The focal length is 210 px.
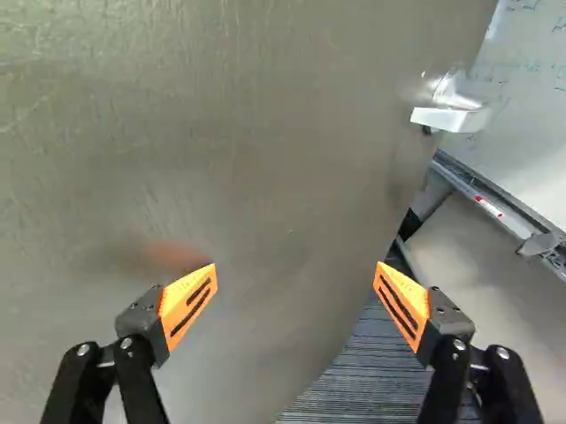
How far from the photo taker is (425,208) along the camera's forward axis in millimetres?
1563

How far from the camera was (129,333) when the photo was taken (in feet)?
0.33

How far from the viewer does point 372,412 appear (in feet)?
2.54

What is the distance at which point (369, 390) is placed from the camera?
32.60 inches

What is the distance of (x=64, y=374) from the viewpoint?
0.291 ft

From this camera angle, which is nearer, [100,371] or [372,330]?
[100,371]

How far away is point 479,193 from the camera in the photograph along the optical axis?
2.600ft

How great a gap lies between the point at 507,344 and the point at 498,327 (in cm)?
6.6

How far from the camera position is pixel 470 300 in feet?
3.09

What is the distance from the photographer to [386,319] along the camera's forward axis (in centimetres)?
107.5

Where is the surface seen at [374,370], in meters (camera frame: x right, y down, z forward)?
(0.354, 0.637, 0.888)

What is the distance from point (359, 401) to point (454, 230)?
93.1 cm

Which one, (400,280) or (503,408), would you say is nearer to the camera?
(503,408)

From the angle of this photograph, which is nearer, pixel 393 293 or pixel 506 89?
pixel 393 293

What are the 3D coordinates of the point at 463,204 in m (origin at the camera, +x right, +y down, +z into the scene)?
(0.886, -0.085, 1.071)

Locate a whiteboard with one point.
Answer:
(531, 105)

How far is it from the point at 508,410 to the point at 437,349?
0.03 metres

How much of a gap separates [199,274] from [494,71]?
1.22m
